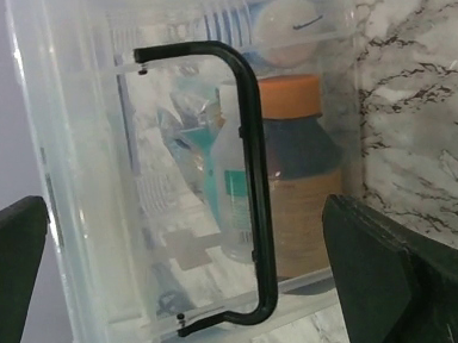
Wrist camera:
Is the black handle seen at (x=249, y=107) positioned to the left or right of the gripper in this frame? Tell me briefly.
Right, that's it.
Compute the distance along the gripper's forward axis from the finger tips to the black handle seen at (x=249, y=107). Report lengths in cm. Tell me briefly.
2.9 centimeters along the approach axis.
